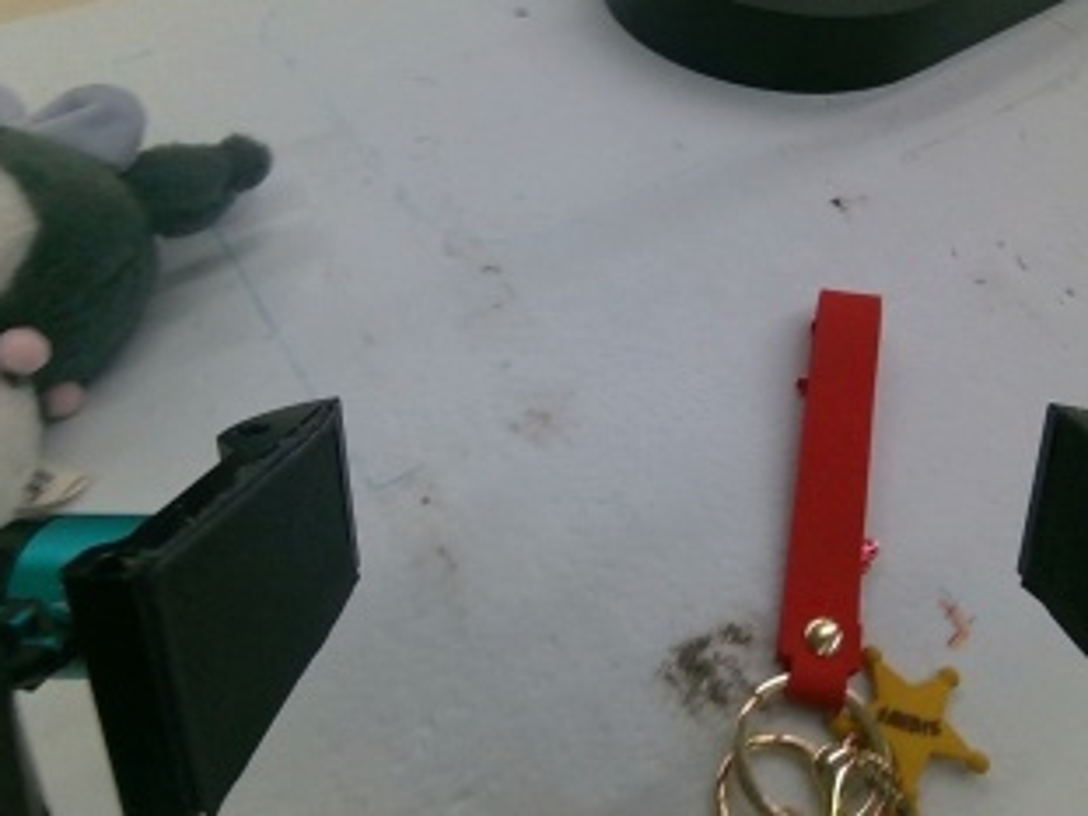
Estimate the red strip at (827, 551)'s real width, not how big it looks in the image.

1.6 cm or so.

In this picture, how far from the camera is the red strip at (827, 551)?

I'd estimate 17.0 cm.

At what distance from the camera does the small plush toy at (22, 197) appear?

16.1 cm, roughly.

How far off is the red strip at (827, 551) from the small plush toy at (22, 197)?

The distance is about 19.1 cm.

